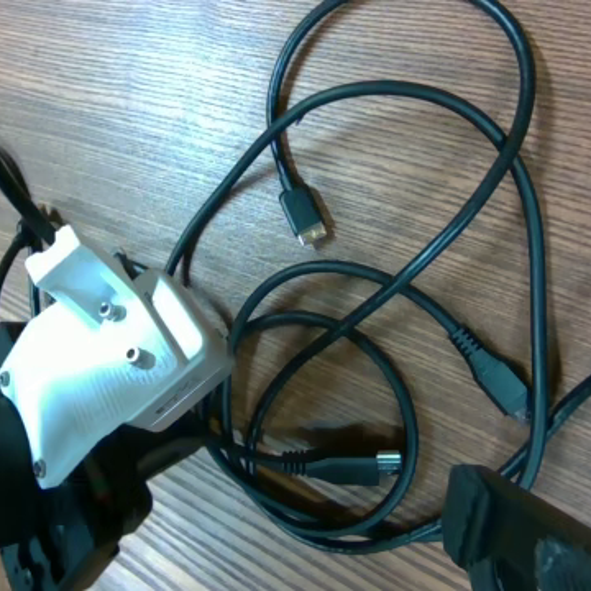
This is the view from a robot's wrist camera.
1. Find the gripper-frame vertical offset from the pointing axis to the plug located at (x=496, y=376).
You'd move 5 cm down.
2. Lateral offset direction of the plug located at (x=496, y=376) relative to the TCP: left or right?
I'm going with right.
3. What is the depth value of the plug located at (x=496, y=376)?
21 cm, roughly.
